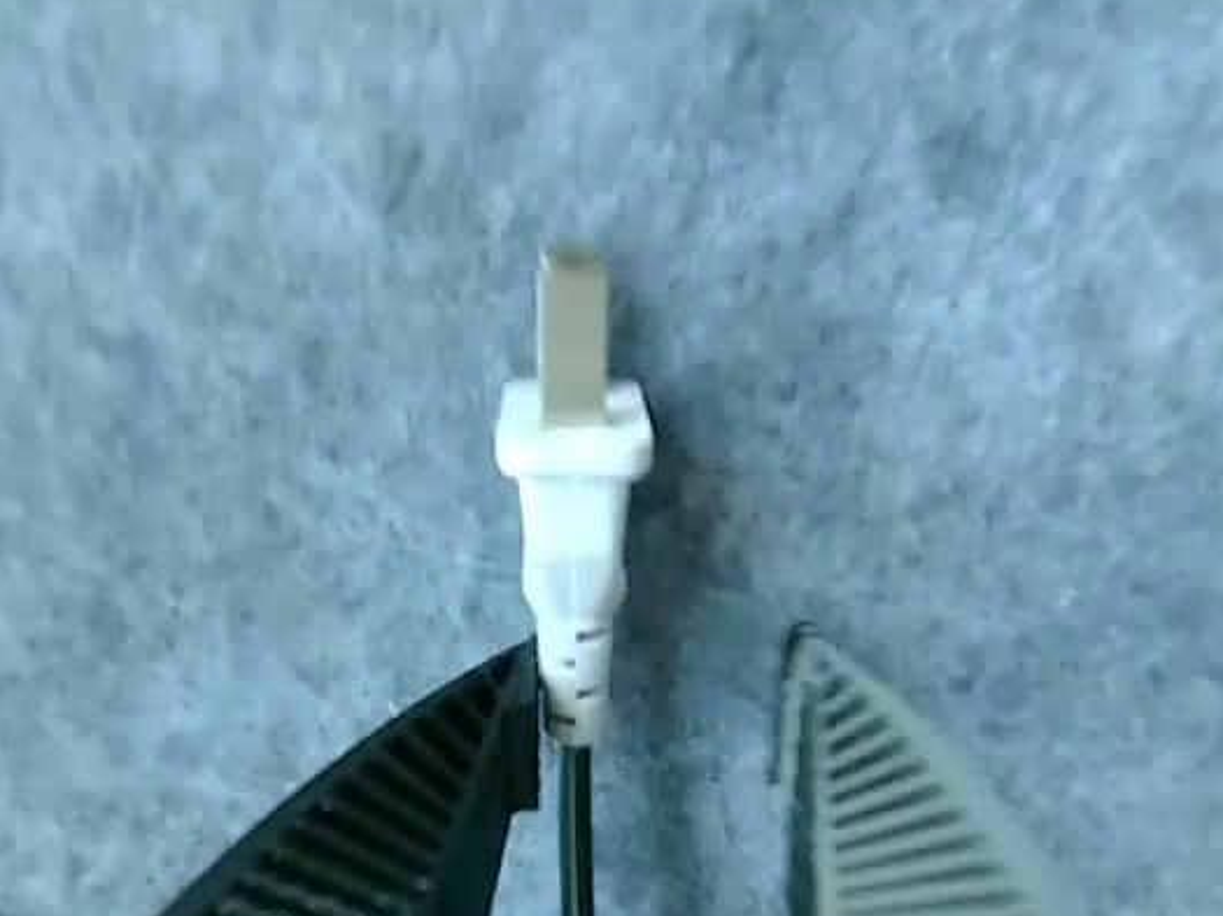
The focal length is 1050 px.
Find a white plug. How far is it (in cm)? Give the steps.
Pixel: (576, 444)
Edges: (538, 656), (603, 268)
Apparent span = sqrt((603 - 538)^2 + (656 - 268)^2) = 393 px
Actual span: about 4.2 cm
Depth = focal length * actual span / apparent span = 1050 * 4.2 / 393 = 11.2 cm
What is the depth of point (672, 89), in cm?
10.5
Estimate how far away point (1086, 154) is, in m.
0.103
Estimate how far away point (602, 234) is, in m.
0.110
